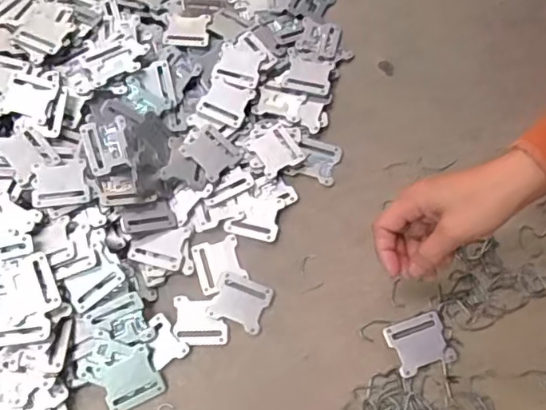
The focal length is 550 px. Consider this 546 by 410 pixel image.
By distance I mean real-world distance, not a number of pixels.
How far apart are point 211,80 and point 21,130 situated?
0.191 m

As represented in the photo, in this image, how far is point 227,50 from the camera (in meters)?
0.580

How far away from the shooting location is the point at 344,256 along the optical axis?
0.509 m

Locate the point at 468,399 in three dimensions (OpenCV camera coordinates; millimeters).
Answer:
(161, 160, 459)

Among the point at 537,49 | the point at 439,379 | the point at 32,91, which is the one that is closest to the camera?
the point at 439,379

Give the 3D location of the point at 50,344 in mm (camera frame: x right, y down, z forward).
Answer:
(-184, 115, 448)

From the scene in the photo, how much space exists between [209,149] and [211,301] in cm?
15.1

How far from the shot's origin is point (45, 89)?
51.8cm

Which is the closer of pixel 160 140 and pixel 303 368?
pixel 303 368

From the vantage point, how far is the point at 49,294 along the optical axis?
1.491 feet

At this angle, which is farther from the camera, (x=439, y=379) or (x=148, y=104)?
(x=148, y=104)

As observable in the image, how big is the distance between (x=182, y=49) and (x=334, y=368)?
1.166 ft

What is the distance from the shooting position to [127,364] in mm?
461

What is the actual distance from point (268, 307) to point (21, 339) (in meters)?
0.208

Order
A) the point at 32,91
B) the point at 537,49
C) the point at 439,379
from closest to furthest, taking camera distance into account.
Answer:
the point at 439,379
the point at 32,91
the point at 537,49

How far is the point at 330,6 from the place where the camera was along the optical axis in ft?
2.072

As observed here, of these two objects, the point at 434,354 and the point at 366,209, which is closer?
the point at 434,354

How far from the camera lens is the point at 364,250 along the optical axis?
51.0 centimetres

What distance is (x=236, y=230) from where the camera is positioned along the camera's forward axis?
1.700 feet

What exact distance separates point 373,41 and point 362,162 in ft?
0.501

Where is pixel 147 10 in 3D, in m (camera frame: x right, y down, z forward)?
(-0.143, -0.220, 0.611)

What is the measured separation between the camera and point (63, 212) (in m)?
0.487

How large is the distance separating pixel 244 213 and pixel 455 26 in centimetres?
32.7
